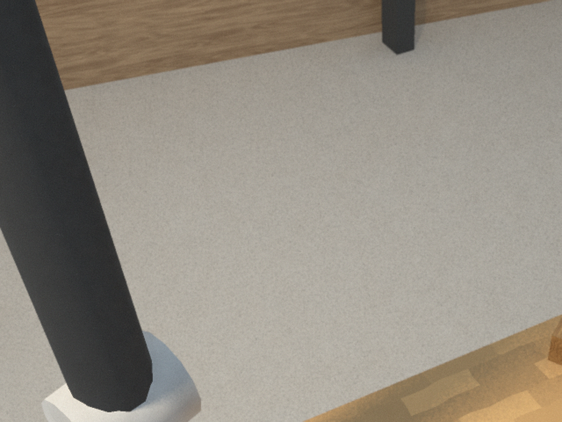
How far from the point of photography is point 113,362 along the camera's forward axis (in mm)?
426

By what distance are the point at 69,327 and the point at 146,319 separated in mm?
1613

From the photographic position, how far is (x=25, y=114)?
13.27 inches

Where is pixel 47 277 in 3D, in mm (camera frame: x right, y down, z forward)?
(-108, 31, 386)

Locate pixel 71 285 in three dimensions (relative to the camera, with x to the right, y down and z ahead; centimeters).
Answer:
(-9.8, 3.5, 39.0)

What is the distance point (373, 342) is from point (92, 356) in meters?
1.50

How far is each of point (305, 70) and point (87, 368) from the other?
2463 mm

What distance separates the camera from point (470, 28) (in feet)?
9.65

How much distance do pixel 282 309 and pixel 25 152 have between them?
1.66m

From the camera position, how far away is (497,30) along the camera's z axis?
9.568ft

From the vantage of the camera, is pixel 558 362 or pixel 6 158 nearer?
pixel 6 158

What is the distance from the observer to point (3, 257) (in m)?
2.21

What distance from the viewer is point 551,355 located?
2.256 ft

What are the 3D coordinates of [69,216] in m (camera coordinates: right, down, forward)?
(-0.094, 0.003, 0.372)

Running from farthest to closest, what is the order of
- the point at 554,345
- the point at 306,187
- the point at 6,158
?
the point at 306,187 → the point at 554,345 → the point at 6,158

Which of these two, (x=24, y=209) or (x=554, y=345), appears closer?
(x=24, y=209)

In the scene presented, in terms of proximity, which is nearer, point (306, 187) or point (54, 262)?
point (54, 262)

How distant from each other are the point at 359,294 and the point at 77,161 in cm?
166.3

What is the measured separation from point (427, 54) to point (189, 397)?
98.53 inches

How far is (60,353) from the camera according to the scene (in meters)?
0.42

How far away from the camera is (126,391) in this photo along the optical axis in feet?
1.45

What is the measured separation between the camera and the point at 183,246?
2.18 metres

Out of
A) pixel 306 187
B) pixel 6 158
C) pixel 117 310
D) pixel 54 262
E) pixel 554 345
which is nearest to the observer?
pixel 6 158
